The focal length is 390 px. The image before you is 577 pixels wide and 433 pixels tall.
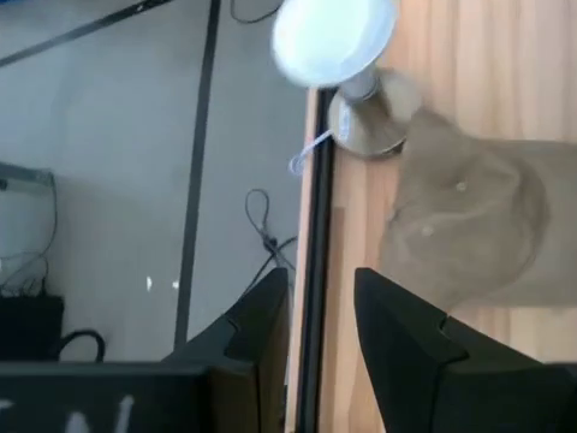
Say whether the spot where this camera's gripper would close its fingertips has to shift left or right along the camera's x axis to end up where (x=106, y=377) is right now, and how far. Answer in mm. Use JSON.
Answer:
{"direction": "left", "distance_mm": 27}

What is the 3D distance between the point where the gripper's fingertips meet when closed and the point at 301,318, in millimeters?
341

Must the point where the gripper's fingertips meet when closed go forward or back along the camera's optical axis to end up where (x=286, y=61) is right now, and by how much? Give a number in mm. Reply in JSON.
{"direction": "forward", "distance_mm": 185}

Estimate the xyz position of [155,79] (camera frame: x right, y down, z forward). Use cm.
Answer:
(-68.8, -70.6, 201.5)

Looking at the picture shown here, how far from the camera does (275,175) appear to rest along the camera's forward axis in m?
1.543

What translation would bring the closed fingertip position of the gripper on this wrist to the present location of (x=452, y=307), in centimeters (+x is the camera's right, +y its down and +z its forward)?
(13.6, 6.1, 23.6)

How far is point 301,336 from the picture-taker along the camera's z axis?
0.430 m

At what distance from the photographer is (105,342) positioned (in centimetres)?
192.0

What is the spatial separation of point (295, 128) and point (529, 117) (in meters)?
1.211

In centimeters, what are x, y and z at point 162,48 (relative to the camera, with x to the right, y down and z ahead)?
(-65.4, -87.2, 202.4)

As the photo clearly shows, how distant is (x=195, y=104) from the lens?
1837 millimetres

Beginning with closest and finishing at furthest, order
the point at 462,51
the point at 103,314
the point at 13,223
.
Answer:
the point at 462,51 < the point at 103,314 < the point at 13,223

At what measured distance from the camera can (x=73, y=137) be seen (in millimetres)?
2319

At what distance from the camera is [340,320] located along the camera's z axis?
1.395 feet

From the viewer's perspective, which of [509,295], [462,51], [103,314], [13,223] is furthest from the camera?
[13,223]

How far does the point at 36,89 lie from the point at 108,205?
122.2cm

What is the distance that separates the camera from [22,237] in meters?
2.448

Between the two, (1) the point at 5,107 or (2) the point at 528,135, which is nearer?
(2) the point at 528,135

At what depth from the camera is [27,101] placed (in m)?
2.654

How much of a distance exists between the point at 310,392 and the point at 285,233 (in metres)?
1.073

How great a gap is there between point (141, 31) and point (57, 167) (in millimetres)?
964

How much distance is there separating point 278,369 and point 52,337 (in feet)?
7.960

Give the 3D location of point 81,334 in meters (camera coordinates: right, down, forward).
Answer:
(-1.058, 0.604, 1.965)

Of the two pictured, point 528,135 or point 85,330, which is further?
point 85,330

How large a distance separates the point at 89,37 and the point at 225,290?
1.884 m

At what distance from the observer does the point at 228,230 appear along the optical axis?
1.627m

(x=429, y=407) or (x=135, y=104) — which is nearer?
(x=429, y=407)
